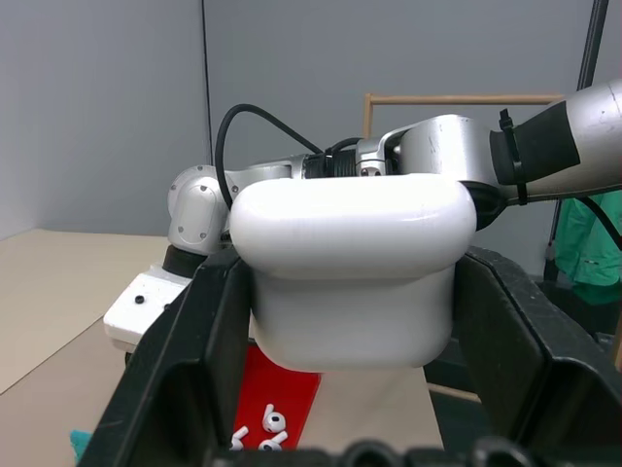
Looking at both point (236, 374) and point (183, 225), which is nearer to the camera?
point (236, 374)

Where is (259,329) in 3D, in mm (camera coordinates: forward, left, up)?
(97, 14, -24)

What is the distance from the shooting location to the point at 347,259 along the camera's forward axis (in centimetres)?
7.8

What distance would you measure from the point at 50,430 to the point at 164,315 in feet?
1.049

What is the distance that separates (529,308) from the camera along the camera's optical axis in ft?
0.215

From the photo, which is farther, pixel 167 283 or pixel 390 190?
pixel 167 283

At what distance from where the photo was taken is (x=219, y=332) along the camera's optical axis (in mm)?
65

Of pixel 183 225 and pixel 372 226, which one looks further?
pixel 183 225

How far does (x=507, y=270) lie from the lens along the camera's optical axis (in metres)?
0.077

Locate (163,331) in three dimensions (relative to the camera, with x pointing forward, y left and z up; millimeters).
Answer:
(66, 26, -17)

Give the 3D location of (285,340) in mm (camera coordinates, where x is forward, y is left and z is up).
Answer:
(94, 7, -26)

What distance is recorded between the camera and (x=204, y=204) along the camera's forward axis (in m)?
0.290

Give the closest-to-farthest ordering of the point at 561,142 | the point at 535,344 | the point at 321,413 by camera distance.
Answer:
the point at 535,344 → the point at 561,142 → the point at 321,413

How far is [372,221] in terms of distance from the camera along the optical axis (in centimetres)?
7.5

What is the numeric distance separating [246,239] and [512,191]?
8.91 inches

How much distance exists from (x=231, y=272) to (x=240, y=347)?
0.017 m

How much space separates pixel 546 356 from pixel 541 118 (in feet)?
0.773

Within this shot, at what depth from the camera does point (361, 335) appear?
0.092 meters

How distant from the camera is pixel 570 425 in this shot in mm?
61

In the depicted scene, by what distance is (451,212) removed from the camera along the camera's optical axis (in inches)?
2.94

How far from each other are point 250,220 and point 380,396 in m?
0.305

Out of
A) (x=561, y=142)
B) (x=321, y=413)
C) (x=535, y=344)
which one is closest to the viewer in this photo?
(x=535, y=344)
